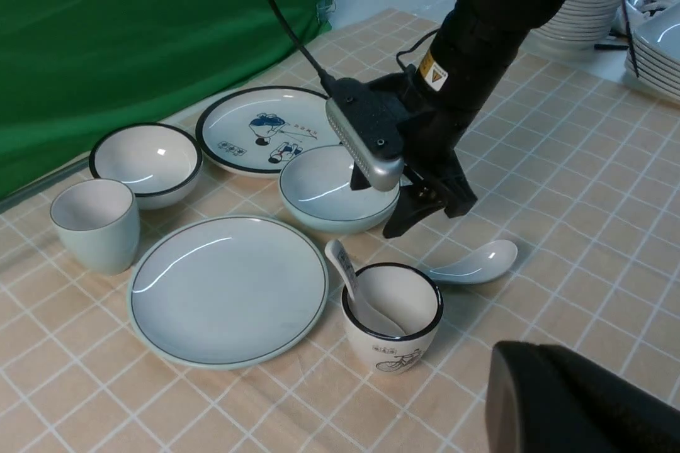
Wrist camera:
Which side of the black-rimmed cup at (403, 294) would I tap, right or left as seen in the image, to move it closer to the pale cup at (93, 209)?
Options: right | left
right
Poking the plate at (227, 296) so it moves away from the image's vertical centre line: left or right side?
Options: right | left
right
Suppose the plate at (227, 296) gets nudged to the right in the picture; would it end up more centred?
Options: yes | no
yes
If the pale cup at (93, 209) gets towed away from the middle of the image, which side goes first, left or right?
Options: right | left
left
